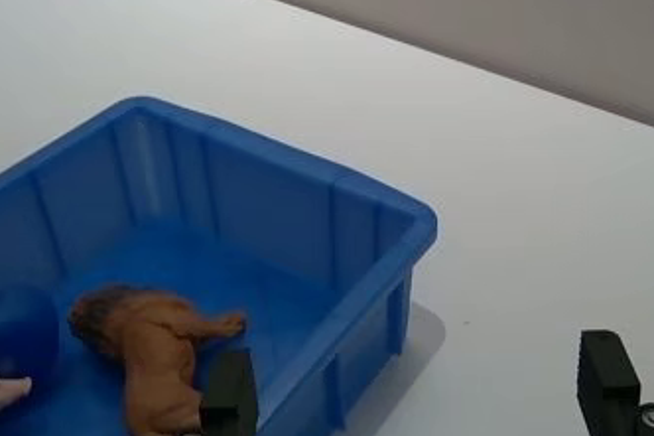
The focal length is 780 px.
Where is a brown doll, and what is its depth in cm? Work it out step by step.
Pixel: (150, 330)
Edge pixels: (127, 424), (165, 293)
Size in the image = √((165 − 127)² + (424 − 293)²) = 136 px
Real size ≈ 5.7 cm
Depth = focal length × real size / size in the image = 780 × 5.7 / 136 = 32.7 cm
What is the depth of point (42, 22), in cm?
59.7
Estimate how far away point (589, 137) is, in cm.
49.9
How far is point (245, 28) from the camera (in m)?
0.602
